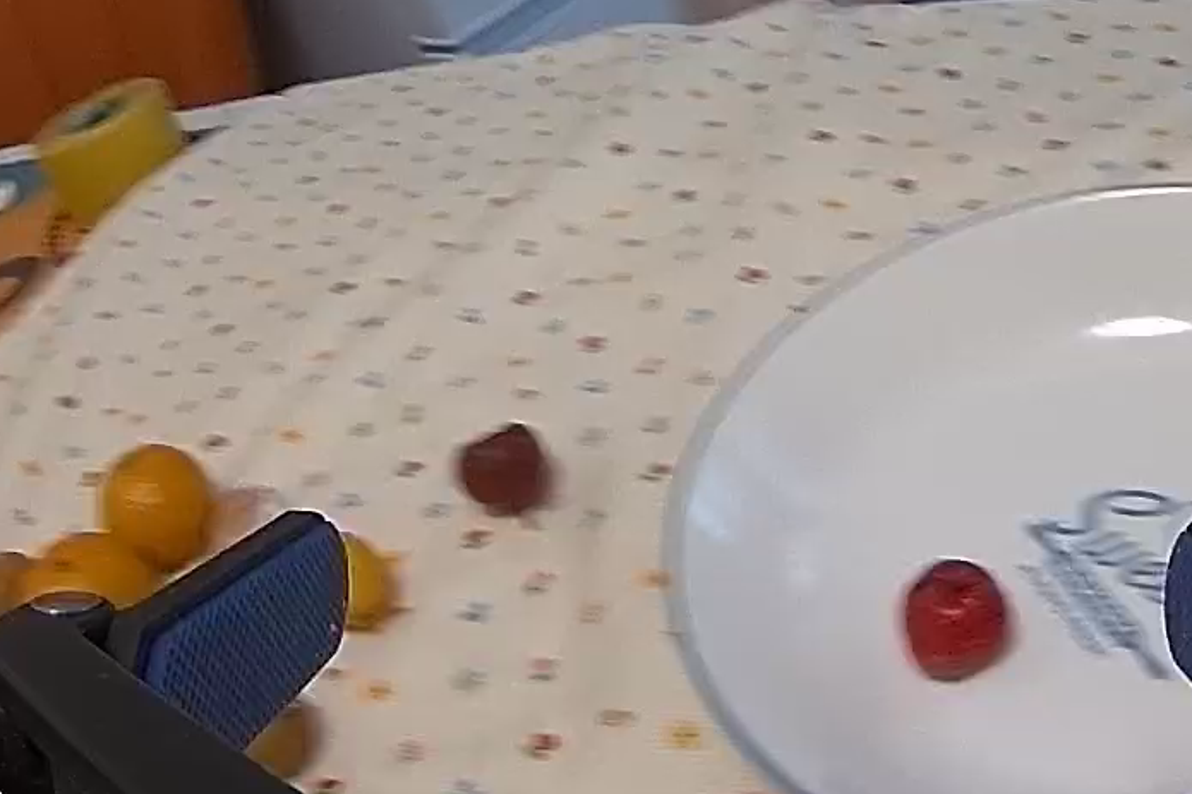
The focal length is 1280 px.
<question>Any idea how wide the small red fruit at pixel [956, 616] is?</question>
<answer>2.3 cm</answer>
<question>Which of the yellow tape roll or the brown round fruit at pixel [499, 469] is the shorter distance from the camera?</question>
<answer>the brown round fruit</answer>
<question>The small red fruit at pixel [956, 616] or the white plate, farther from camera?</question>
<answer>the white plate</answer>
